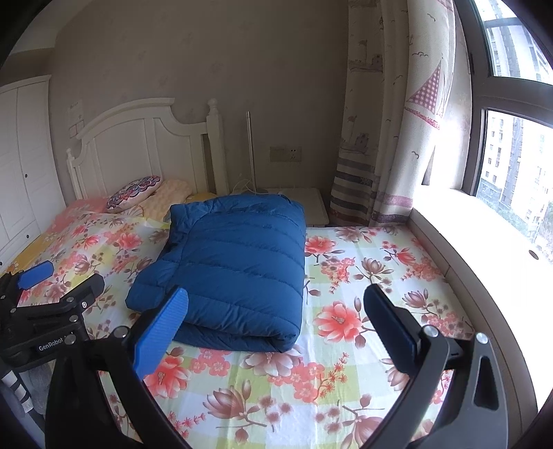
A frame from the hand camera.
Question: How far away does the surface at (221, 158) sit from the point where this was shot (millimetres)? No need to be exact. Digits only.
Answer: 1174

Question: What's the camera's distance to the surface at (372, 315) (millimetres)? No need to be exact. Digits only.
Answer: 95

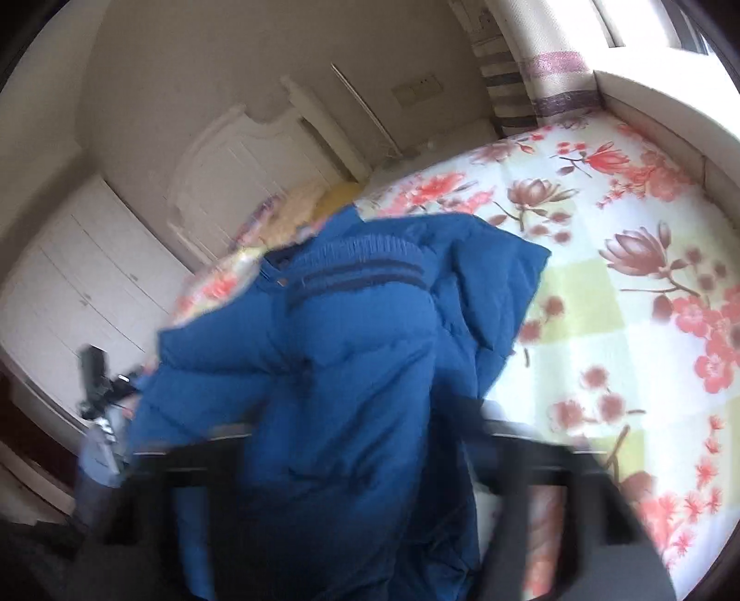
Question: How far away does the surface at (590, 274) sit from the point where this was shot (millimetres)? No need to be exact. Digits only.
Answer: 148

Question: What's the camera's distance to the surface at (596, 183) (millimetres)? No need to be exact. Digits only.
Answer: 180

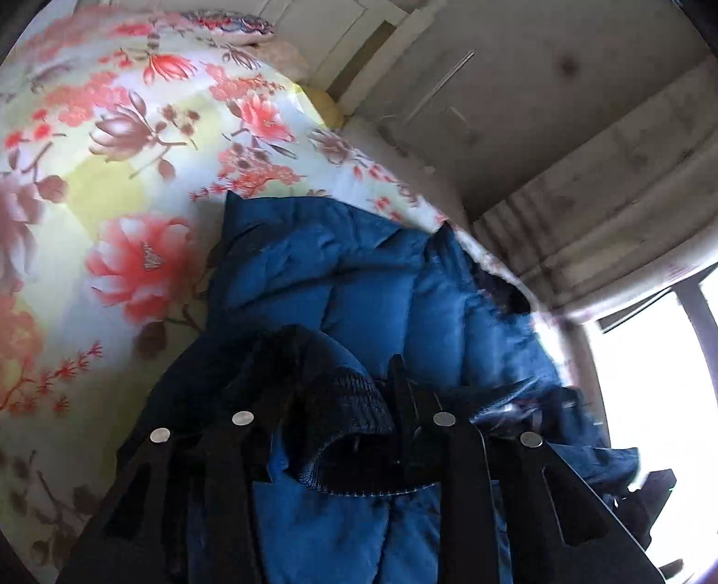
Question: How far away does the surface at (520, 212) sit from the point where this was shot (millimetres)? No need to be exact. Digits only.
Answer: 849

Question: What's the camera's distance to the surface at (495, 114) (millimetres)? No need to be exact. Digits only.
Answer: 852

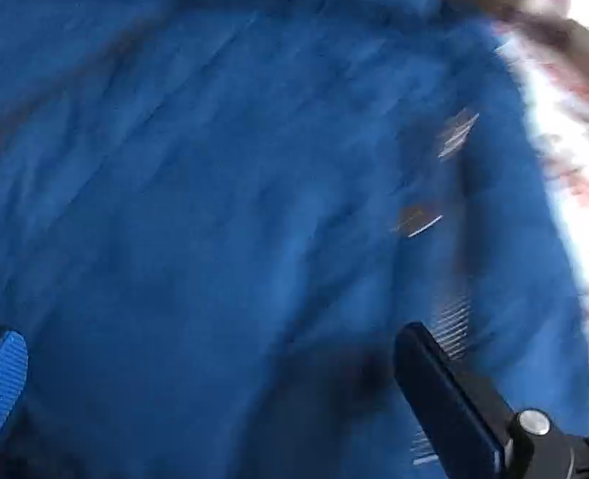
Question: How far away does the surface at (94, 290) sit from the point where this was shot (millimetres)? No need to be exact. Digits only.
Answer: 124

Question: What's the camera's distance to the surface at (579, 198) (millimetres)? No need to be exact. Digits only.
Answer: 266

